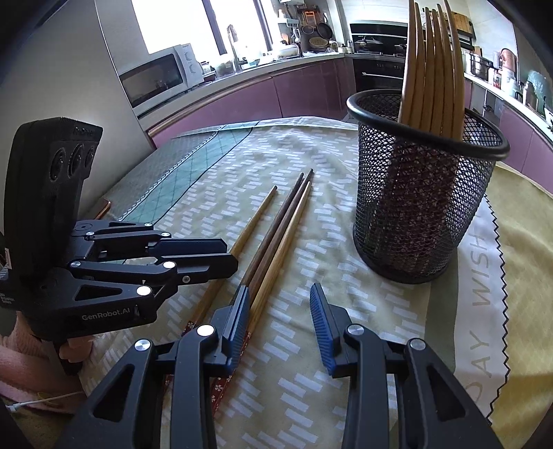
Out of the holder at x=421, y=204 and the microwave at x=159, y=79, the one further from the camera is the microwave.
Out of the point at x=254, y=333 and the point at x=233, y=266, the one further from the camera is the point at x=233, y=266.
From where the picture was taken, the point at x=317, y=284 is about 11 centimetres away.
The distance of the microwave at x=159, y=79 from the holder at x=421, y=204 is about 97 centimetres.
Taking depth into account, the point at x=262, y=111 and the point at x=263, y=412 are 106 centimetres apart.
